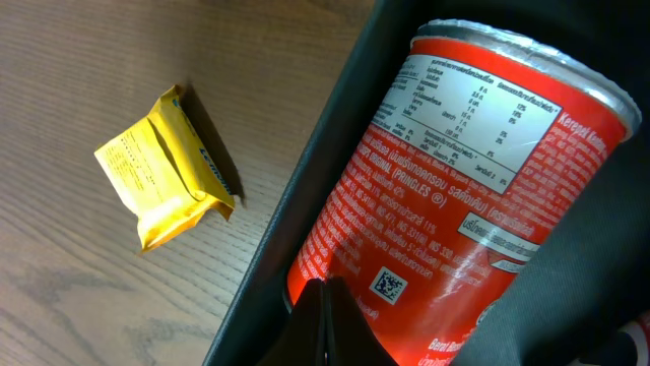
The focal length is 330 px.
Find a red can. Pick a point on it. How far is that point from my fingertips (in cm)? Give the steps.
Where the fingertips would meet: at (321, 302), depth: about 9.5 cm
Red can: at (502, 122), depth: about 8.4 cm
Ahead = object depth - fingertip depth = 8.4 - 9.5 = -1.1 cm
Right of the fingertips: about 4.6 cm
Down from the fingertips: about -5.0 cm
Distance = sqrt(ahead^2 + right^2 + down^2) = sqrt((-1.1)^2 + 4.6^2 + (-5.0)^2) = 6.9 cm
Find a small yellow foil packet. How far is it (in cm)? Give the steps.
Position in the image: (158, 167)
Opposite edges: (137, 122), (189, 228)
Size in pixels = sqrt((189 - 137)^2 + (228 - 122)^2) = 118 px
Physical size: about 6.1 cm
Depth = focal length * physical size / size in pixels = 330 * 6.1 / 118 = 17.1 cm
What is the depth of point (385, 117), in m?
0.100
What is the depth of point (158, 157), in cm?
16.6
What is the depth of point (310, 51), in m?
0.164
